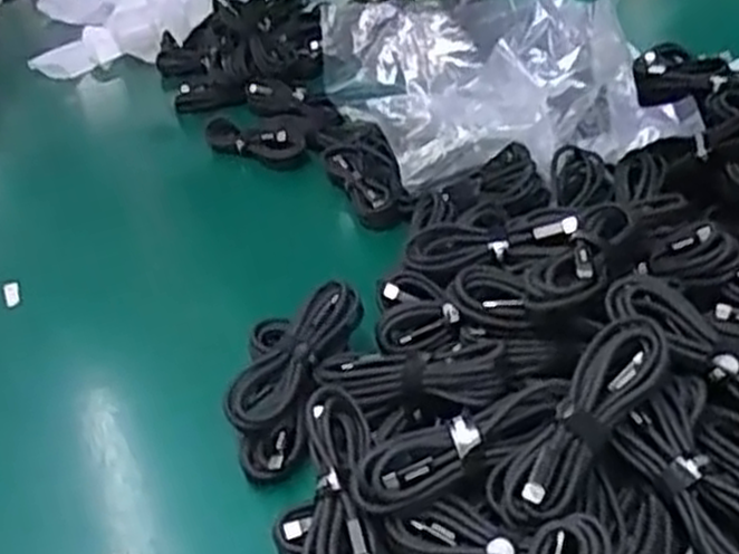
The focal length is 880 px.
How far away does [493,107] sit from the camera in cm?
67.3

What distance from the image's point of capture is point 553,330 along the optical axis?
18.87 inches

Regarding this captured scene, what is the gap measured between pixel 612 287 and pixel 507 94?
253mm

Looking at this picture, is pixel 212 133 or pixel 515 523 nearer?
pixel 515 523

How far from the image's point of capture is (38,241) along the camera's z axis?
705mm

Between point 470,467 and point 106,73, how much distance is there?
723 millimetres

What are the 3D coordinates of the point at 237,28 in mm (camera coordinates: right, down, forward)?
(-140, -263, 924)

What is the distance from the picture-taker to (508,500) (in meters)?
0.41

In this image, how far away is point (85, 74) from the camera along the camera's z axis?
38.25 inches

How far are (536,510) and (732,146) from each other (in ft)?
1.00

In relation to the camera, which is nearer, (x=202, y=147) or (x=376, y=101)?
(x=376, y=101)

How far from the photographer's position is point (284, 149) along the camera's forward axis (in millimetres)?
774

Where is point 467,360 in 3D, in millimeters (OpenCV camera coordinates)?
(51, 44, 468)

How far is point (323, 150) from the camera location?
2.531 ft

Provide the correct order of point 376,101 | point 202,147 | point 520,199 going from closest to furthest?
point 520,199 < point 376,101 < point 202,147

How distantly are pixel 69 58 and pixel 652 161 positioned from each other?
2.301 feet

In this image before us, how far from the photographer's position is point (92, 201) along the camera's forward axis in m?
0.76

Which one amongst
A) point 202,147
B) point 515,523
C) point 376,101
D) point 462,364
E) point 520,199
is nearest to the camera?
point 515,523

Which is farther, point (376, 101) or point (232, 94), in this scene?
point (232, 94)

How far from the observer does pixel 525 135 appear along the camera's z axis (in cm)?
64.0

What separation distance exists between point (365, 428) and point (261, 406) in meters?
0.06

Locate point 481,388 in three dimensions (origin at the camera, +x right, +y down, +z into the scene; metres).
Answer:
(0.058, 0.058, 0.463)

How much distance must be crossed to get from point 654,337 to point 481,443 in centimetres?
9.6
